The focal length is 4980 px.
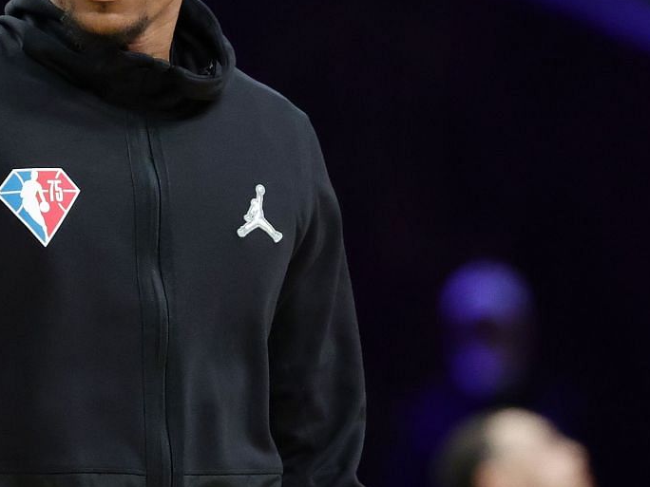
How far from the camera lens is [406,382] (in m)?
21.2

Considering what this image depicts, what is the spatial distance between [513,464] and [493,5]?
24.0ft

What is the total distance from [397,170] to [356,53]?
21.8 inches

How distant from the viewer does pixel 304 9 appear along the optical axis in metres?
21.3

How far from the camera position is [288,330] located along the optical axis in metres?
5.94

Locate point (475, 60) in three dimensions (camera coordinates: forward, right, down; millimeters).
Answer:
(21076, 635, -774)

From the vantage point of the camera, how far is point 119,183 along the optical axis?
5509mm

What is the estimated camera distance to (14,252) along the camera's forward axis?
5386mm

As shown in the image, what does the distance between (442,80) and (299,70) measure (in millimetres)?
646

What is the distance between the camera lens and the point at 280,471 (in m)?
5.71

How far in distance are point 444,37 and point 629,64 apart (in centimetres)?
95

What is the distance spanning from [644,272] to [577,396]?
0.62 metres

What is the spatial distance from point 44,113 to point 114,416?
38cm

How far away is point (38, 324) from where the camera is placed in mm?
5382

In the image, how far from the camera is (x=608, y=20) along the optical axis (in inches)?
813

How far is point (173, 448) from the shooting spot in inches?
213

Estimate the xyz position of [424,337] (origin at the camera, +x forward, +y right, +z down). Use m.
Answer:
(21.19, 0.42, 0.40)

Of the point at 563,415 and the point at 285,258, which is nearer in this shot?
the point at 285,258

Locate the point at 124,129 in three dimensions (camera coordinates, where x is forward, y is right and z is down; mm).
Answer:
(5612, -225, -129)
